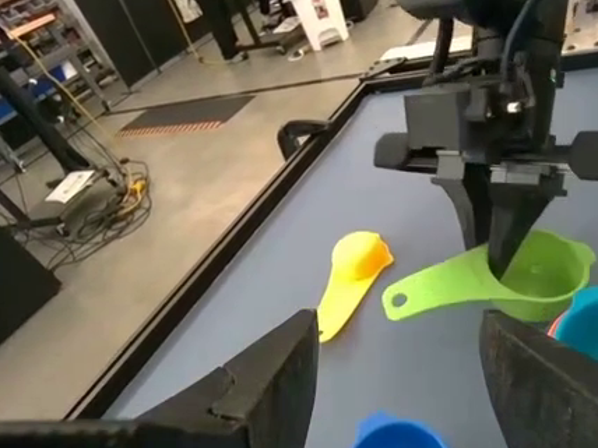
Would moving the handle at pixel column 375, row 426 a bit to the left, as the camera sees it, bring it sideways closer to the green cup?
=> no
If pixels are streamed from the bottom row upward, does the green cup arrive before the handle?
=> no
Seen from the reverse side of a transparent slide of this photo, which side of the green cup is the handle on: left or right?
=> right
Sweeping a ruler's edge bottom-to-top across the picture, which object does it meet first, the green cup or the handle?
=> the handle
